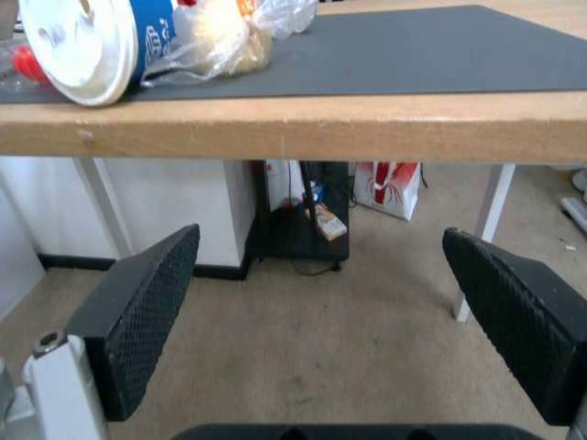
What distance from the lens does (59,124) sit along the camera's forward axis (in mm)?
221

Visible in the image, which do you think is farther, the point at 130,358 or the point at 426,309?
the point at 426,309

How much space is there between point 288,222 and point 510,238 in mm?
946

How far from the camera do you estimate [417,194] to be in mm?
1502

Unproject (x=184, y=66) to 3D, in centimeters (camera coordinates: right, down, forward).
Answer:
(-8.5, -9.3, 23.5)

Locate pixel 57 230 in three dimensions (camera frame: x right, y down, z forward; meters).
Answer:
(-0.953, 0.024, 1.199)

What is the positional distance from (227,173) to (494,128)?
901mm

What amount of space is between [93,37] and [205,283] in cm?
103.1

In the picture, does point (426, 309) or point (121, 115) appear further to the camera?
point (426, 309)

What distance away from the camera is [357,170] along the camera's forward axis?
4.630 feet

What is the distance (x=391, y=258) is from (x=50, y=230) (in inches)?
54.81

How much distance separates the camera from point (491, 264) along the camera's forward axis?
0.300 feet

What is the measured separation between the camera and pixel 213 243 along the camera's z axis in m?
1.12

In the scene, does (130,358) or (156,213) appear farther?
(156,213)

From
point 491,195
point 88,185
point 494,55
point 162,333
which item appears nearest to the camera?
point 162,333

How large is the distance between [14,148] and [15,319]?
1234mm

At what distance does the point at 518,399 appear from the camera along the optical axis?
2.590ft

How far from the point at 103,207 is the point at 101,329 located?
44.02 inches

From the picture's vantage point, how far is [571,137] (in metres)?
0.17

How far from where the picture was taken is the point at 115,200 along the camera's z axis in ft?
3.55

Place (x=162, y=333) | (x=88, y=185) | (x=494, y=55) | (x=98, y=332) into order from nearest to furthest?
(x=98, y=332) < (x=162, y=333) < (x=494, y=55) < (x=88, y=185)

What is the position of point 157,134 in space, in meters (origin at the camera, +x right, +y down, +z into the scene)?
(-0.096, -0.047, 0.210)

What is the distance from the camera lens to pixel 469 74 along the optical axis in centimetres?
23.4
